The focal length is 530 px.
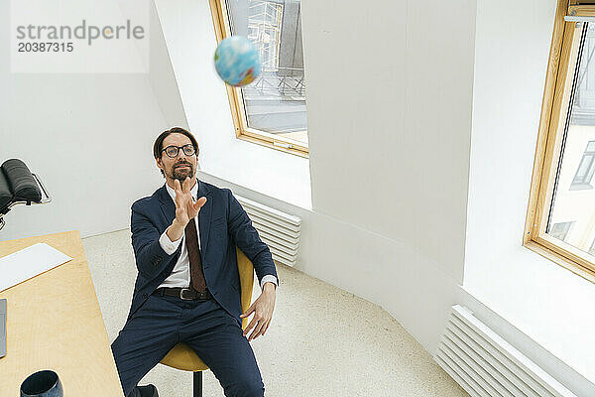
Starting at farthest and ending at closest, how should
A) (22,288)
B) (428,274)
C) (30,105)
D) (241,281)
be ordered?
(30,105) → (428,274) → (241,281) → (22,288)

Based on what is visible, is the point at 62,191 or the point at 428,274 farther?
the point at 62,191

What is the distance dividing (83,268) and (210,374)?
93cm

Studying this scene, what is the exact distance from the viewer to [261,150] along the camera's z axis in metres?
4.12

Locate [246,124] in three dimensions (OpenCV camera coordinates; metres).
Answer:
(-0.42, -0.60, 4.29)

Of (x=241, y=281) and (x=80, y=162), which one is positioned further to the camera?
(x=80, y=162)

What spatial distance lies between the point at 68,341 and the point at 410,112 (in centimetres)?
166

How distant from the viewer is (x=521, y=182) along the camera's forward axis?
243 centimetres

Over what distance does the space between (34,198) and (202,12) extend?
1903 mm

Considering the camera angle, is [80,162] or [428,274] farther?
[80,162]

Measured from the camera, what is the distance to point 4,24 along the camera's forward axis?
11.1 ft

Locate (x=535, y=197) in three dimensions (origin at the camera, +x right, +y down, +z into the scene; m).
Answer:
(1.13, -0.01, 2.50)

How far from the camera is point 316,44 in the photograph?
2.60m

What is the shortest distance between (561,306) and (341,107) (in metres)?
1.37

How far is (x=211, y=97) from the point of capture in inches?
157

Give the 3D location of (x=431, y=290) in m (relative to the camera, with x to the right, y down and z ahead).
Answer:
(0.68, 0.46, 2.67)

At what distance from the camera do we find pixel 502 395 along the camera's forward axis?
84.4 inches

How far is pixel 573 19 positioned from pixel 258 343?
2128 millimetres

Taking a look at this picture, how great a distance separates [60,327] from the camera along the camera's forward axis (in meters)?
1.68

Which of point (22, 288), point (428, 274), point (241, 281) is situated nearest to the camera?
point (22, 288)

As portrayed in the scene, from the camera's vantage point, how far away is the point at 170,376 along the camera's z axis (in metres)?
2.61

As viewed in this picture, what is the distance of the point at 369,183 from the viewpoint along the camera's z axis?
284cm

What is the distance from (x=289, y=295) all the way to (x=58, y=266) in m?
1.57
